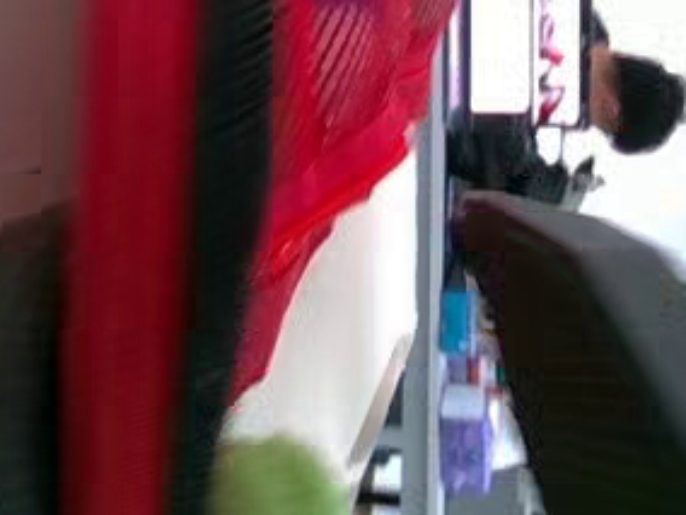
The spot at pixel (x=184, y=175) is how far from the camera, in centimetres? 6.7
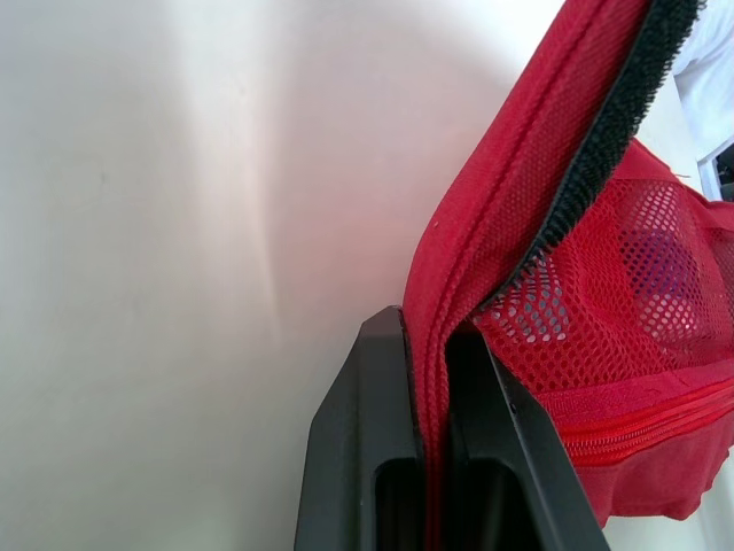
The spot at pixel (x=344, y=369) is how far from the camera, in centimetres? 6.8
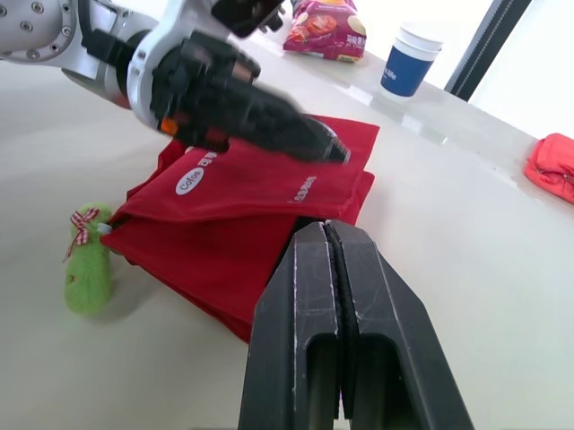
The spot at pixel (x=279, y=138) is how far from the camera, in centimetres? 19.3
